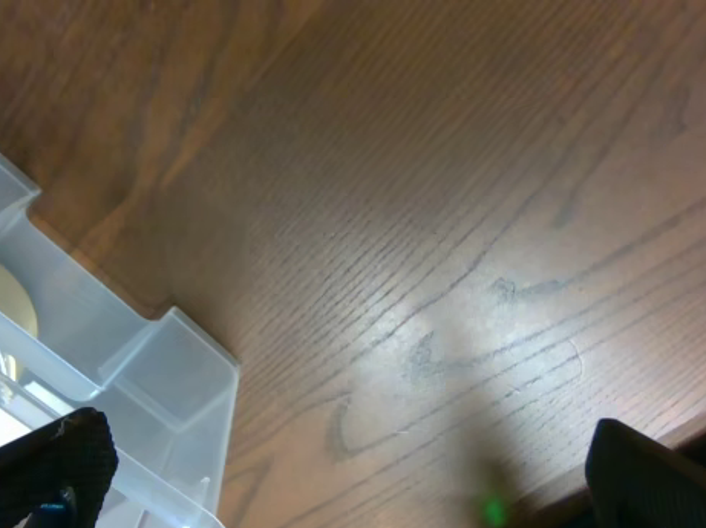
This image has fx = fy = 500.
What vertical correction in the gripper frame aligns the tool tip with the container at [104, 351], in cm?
11.6 cm down.
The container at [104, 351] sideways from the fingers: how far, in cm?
16.3 cm to the left.
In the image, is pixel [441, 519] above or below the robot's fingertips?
Below.
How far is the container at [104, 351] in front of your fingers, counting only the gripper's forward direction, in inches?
Roughly 8.2 in.
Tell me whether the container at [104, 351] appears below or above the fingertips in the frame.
Above.
